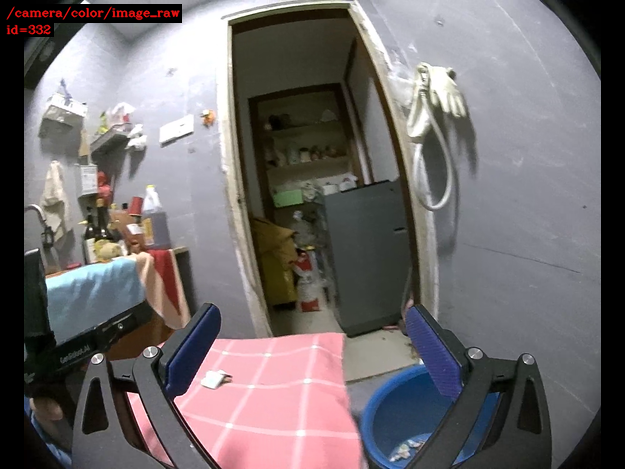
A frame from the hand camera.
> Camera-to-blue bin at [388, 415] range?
Close to 33.7 centimetres.
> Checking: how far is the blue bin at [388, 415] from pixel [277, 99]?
The distance is about 247.7 centimetres.
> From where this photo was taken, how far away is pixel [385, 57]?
About 70.8 centimetres.
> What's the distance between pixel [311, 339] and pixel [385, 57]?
roughly 112.6 centimetres
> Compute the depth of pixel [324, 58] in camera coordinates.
I'd estimate 143.6 centimetres.
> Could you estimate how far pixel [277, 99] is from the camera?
Approximately 194.2 centimetres.
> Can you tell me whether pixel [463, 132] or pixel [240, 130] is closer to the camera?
Looks like pixel [463, 132].
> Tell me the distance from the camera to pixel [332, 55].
Its depth is about 139.6 centimetres.
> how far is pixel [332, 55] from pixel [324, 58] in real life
About 7.3 centimetres apart.
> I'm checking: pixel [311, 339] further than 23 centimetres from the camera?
Yes
